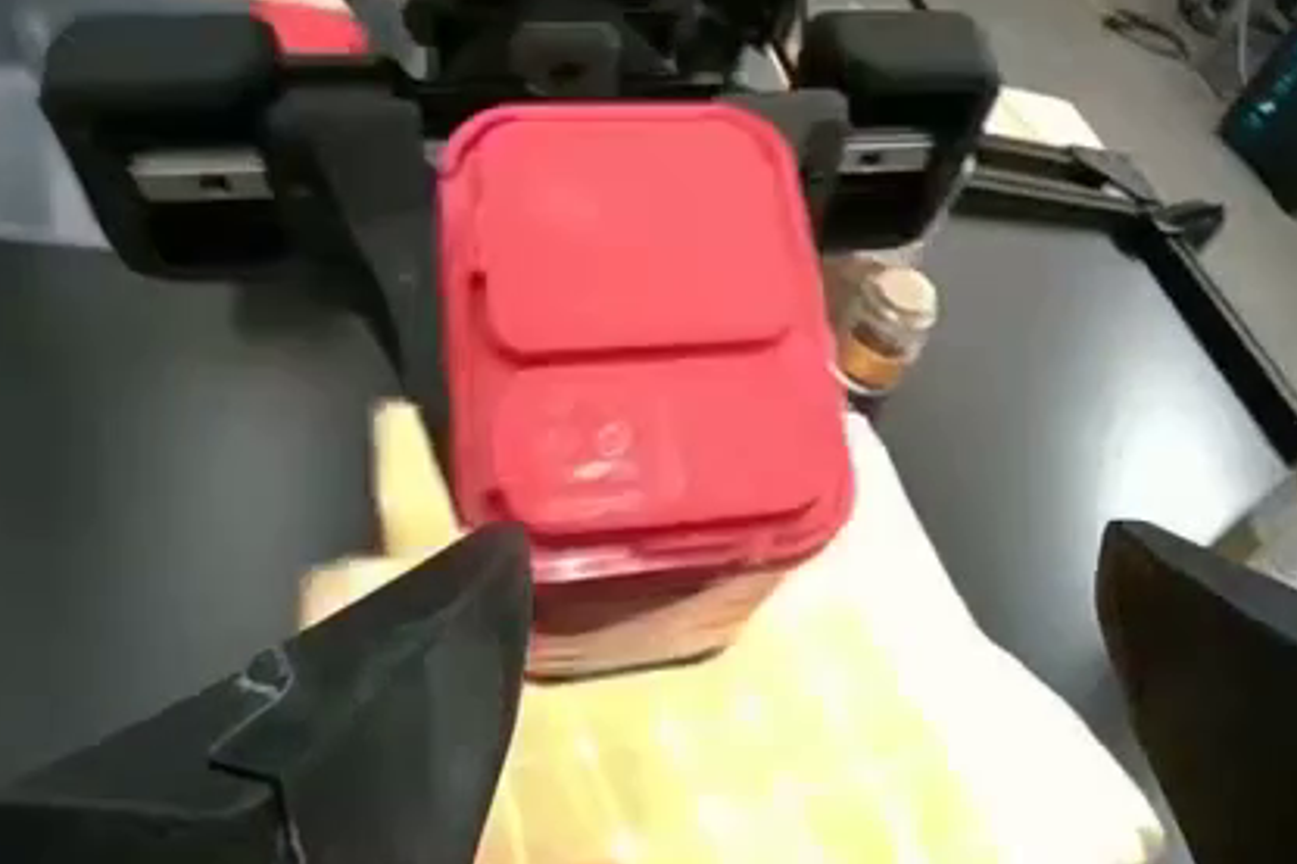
Q1. gripper aperture needed for the red spice tin (m)? No need to be exact.
A1. Approx. 0.05 m.

Q2. The yellow cloth or the red spice tin: which one is farther away from the camera?
A2. The yellow cloth.

